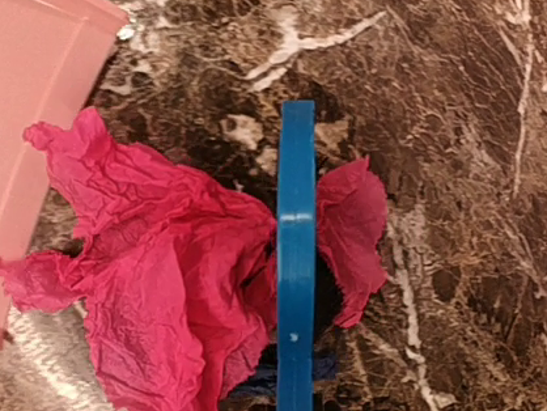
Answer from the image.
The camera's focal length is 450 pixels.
As for pixel x=200, y=102 and pixel x=517, y=183, the farther away is pixel x=517, y=183.
The image puts pixel x=497, y=39 at a depth of one hundred ninety-three millimetres.
Subtracting the depth of pixel x=297, y=330 from that of pixel x=541, y=240 gives one hundred seven millimetres.
In this image, the depth of pixel x=475, y=231 is roughly one hundred ninety-two millimetres.
In this image, the depth of pixel x=318, y=26 is roughly one hundred seventy-eight millimetres.
Measured point to point, pixel x=497, y=39 and pixel x=517, y=183 are seventy-two millimetres apart.
